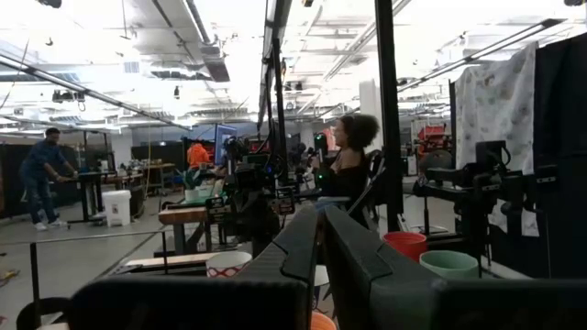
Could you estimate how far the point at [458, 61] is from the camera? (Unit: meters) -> 4.62
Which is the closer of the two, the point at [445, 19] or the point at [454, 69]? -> point at [445, 19]
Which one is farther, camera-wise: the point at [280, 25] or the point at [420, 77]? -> point at [420, 77]
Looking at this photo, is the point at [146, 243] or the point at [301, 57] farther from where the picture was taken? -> point at [301, 57]
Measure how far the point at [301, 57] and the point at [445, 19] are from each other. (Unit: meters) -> 2.20
